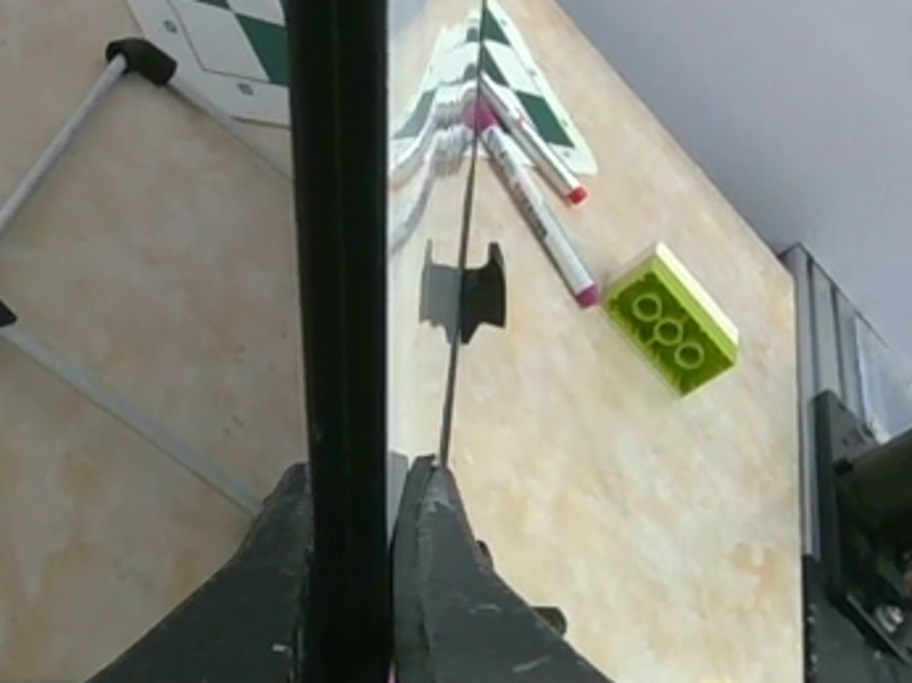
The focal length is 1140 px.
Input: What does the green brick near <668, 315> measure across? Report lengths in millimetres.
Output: It's about 40mm across.
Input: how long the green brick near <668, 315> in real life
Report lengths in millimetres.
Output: Roughly 69mm at its longest.
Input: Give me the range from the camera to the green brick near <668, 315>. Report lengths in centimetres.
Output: I'd estimate 55.2cm.
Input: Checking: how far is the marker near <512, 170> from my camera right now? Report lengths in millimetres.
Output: I'd say 551mm.
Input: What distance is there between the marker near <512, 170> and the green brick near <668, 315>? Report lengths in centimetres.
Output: 10.3cm
